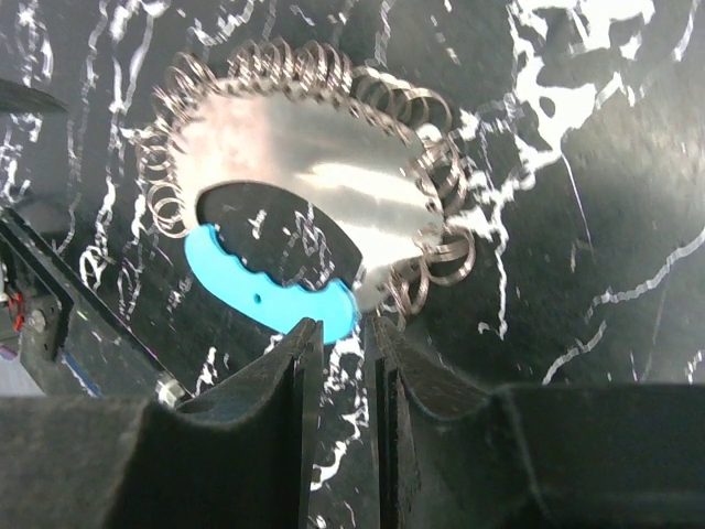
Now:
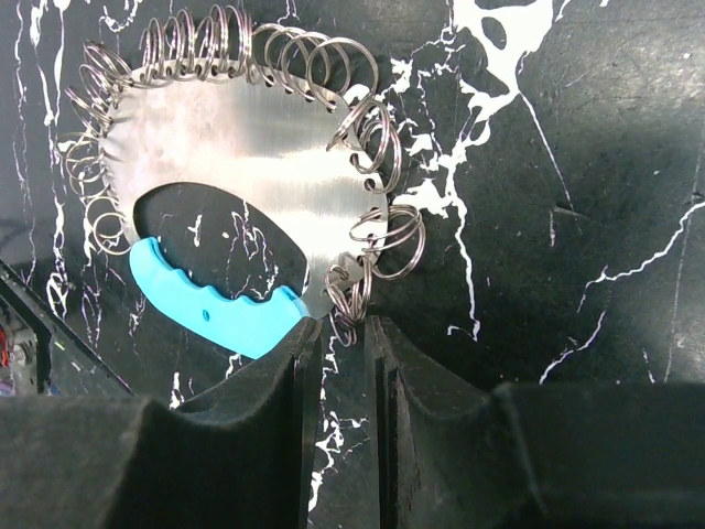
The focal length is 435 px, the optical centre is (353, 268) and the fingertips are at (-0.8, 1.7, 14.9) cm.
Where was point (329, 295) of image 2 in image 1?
[382, 291]
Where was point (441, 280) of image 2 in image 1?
[478, 287]
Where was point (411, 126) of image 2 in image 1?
[472, 166]
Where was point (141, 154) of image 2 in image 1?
[214, 152]
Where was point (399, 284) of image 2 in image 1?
[443, 287]
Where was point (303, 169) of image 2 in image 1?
[373, 186]
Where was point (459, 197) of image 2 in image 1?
[503, 226]
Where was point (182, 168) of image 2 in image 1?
[255, 169]
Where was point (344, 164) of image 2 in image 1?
[410, 187]
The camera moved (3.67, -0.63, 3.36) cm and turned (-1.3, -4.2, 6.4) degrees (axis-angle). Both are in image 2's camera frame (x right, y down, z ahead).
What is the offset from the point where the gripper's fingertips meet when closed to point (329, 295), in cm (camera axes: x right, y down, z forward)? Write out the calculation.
Same point in image 1: (382, 291)
Lens distortion: small
Without the rotation = (382, 291) rotated by (1.3, 4.2, -6.4) degrees = (416, 276)
Parallax in x = 416 − 329 = 87 px
Pixels from centre = 416 − 353 = 63 px
Depth = (focal length × move right − pixels from centre × move ahead) ÷ parallax = (435 × 3.67 − 63 × 3.36) ÷ 87 = (1596.45 − 211.68) ÷ 87 = 1384.77 ÷ 87 = 15.9 cm
Right of the camera = (x − centre x) × depth ÷ focal length = (329 − 353) × 15.9 ÷ 435 = -0.9 cm
Down from the camera = (y − centre y) × depth ÷ focal length = (295 − 268) × 15.9 ÷ 435 = 1.0 cm
Offset = (right, down, depth) − fingertips = (-0.9, 1.0, 15.9) − (-0.8, 1.7, 14.9) = (-0.1, -0.7, 1.0) cm
Between the fingers? maybe
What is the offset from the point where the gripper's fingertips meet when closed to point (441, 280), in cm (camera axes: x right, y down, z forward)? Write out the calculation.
Same point in image 1: (478, 287)
Lens distortion: small
Without the rotation = (478, 287) rotated by (1.3, 4.2, -6.4) degrees = (514, 261)
Parallax in x = 514 − 441 = 73 px
Pixels from centre = 514 − 353 = 161 px
Depth = (focal length × move right − pixels from centre × move ahead) ÷ parallax = (435 × 3.67 − 161 × 3.36) ÷ 73 = (1596.45 − 540.96) ÷ 73 = 1055.49 ÷ 73 = 14.5 cm
Right of the camera = (x − centre x) × depth ÷ focal length = (441 − 353) × 14.5 ÷ 435 = 2.9 cm
Down from the camera = (y − centre y) × depth ÷ focal length = (280 − 268) × 14.5 ÷ 435 = 0.4 cm
Offset = (right, down, depth) − fingertips = (2.9, 0.4, 14.5) − (-0.8, 1.7, 14.9) = (3.7, -1.3, -0.4) cm
Between the fingers? maybe
